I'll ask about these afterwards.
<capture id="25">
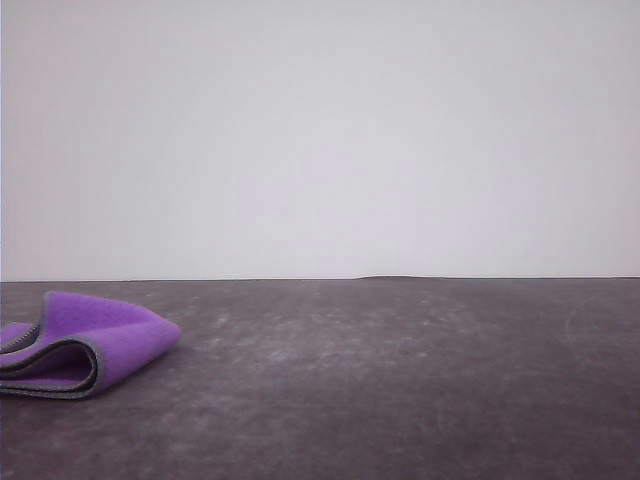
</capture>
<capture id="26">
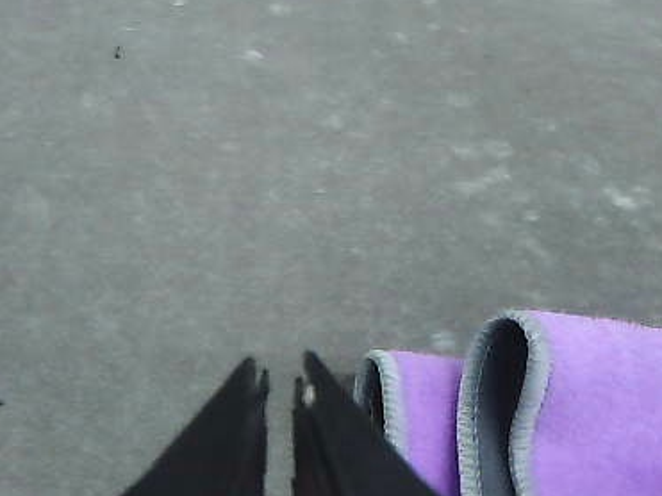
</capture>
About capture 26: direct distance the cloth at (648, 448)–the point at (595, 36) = 15 inches
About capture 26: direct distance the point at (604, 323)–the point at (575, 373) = 1 inch
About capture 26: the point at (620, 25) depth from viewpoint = 23 inches
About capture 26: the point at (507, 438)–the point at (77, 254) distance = 7 inches
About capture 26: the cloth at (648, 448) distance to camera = 10 inches
